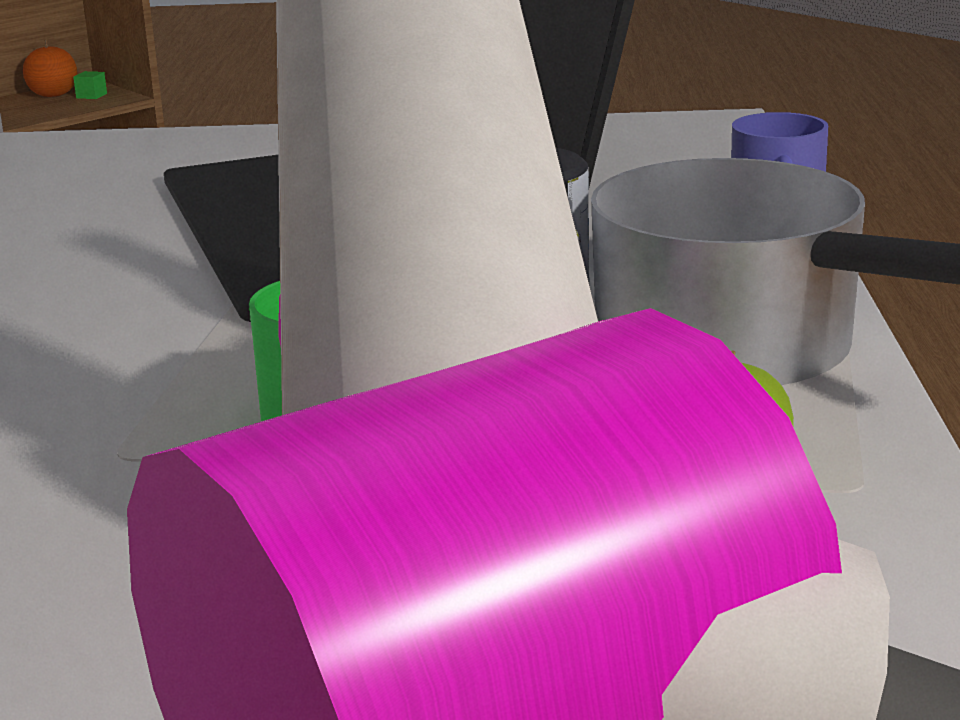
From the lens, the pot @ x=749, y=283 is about 3.1 ft away.
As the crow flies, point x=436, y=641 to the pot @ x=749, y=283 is 2.3 ft.
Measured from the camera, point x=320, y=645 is 0.8 ft away.
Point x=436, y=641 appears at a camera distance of 0.9 ft.
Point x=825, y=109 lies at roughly 13.0 ft from the camera.
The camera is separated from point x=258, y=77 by 14.7 ft.
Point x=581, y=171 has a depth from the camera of 3.4 ft.
